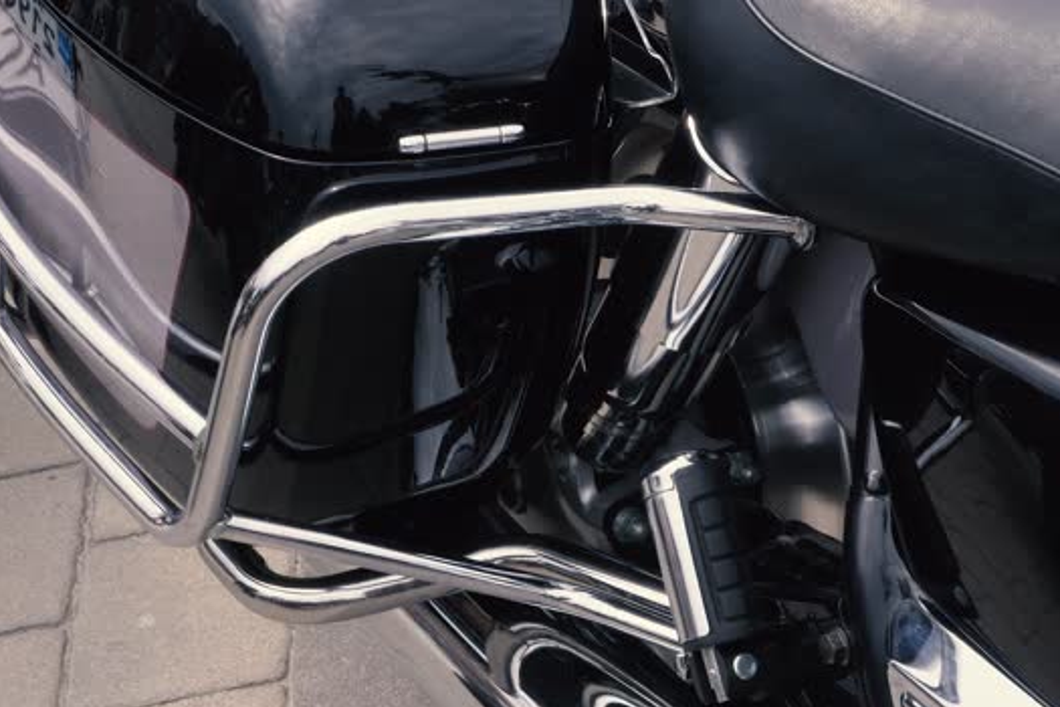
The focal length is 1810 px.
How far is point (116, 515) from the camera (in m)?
2.065
